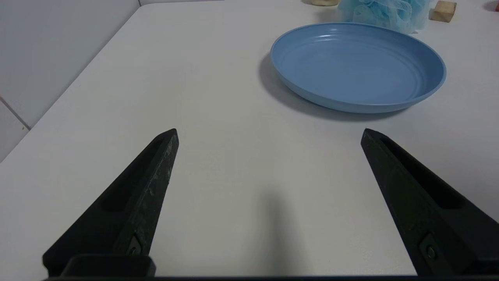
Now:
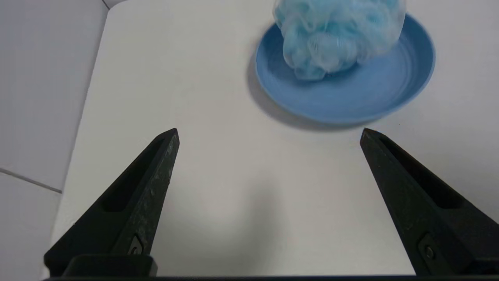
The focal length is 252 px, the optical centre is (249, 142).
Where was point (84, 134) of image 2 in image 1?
[78, 85]
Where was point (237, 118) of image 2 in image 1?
[243, 96]
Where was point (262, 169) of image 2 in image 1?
[260, 141]
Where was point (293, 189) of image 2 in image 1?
[290, 164]
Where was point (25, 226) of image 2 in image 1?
out of view
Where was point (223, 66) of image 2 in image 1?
[238, 57]
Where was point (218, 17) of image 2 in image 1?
[242, 25]
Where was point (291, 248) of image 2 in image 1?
[279, 221]
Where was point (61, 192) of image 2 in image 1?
[29, 128]
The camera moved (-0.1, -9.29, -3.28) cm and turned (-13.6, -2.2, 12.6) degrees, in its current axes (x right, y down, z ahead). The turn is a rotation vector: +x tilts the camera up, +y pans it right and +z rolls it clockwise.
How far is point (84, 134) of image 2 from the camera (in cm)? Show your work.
Same point in image 1: (78, 85)
Lens distortion: small
Without the rotation = (78, 85) rotated by (13.6, 2.2, -12.6) degrees = (66, 61)
Disparity in y = 61 − 134 = -73 px
Pixels from centre = 61 − 142 = -81 px
Depth = (focal length × move down − pixels from centre × move ahead) ÷ disparity = (252 × (-9.29) − (-81) × (-3.28)) ÷ (-73) = (-2341.08 − 265.68) ÷ (-73) = -2606.76 ÷ (-73) = 35.7 cm
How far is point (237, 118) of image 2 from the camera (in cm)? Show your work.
Same point in image 1: (243, 96)
Lens distortion: small
Without the rotation = (243, 96) rotated by (13.6, 2.2, -12.6) degrees = (235, 32)
Disparity in y = 32 − 118 = -86 px
Pixels from centre = 32 − 142 = -110 px
Depth = (focal length × move down − pixels from centre × move ahead) ÷ disparity = (252 × (-9.29) − (-110) × (-3.28)) ÷ (-86) = (-2341.08 − 360.8) ÷ (-86) = -2701.88 ÷ (-86) = 31.4 cm
